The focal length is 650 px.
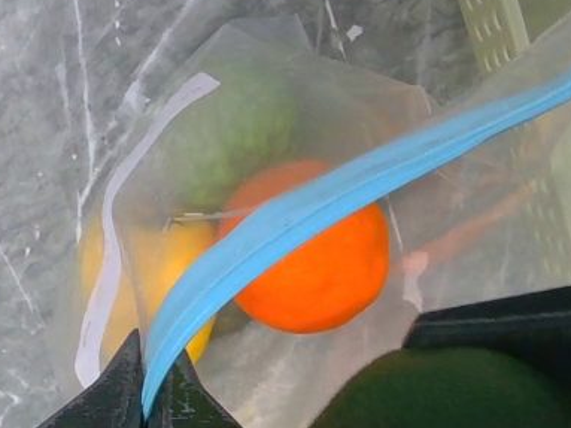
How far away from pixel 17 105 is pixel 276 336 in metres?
0.197

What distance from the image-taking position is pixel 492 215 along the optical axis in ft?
1.178

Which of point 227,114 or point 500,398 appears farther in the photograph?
point 227,114

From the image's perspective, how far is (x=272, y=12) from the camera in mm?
349

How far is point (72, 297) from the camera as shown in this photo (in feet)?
1.187

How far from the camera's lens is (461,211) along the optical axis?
1.177 ft

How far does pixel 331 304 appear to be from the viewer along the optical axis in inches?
10.23

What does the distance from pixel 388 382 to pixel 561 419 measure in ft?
0.076

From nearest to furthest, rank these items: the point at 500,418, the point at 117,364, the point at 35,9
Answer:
the point at 500,418 → the point at 117,364 → the point at 35,9

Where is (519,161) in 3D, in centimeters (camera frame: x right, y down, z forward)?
(11.8, -2.6, 35.5)

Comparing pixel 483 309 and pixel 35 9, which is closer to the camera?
pixel 483 309

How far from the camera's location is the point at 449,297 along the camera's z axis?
0.363m

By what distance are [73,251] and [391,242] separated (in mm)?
178

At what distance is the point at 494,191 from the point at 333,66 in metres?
0.107

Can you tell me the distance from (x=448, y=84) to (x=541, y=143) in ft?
0.180

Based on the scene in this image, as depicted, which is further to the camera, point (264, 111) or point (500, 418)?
point (264, 111)

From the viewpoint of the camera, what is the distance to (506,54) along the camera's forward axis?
0.289 metres

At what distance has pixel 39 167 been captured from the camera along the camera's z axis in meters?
0.355

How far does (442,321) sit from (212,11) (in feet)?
0.878

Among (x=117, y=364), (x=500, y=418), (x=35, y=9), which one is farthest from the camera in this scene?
(x=35, y=9)

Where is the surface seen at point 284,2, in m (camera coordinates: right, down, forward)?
(-0.002, -0.110, 0.348)

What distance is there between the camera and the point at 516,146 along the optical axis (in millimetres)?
355

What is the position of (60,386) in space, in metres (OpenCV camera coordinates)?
(-0.135, 0.104, 0.366)
